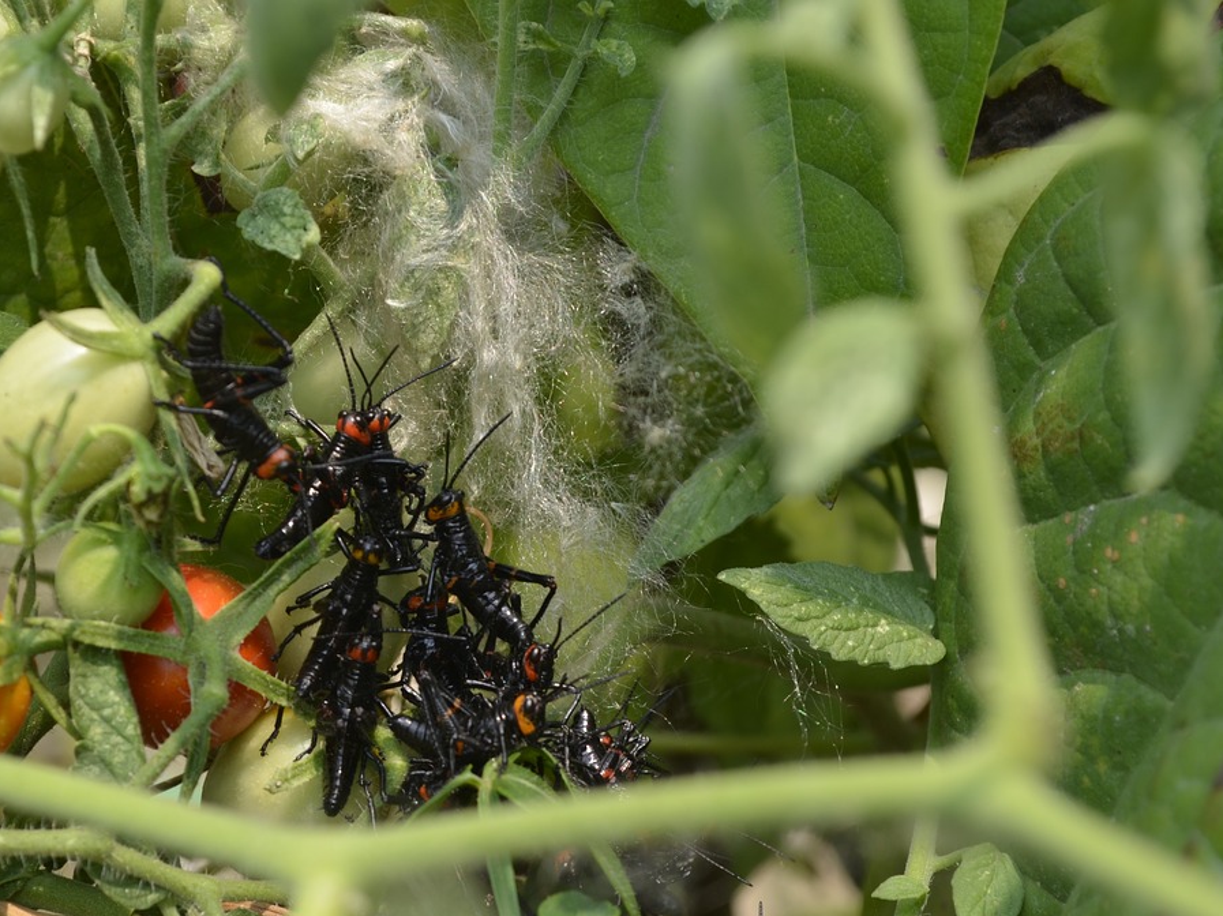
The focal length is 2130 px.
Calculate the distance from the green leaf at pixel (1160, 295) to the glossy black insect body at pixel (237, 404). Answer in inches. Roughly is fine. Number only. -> 7
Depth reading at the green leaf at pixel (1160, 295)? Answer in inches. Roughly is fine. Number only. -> 8
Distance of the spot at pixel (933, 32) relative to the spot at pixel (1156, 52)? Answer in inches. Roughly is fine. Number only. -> 6
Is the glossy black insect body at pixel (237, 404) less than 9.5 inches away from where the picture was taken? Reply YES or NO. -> NO.
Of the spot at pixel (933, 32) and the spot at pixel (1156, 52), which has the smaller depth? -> spot at pixel (1156, 52)
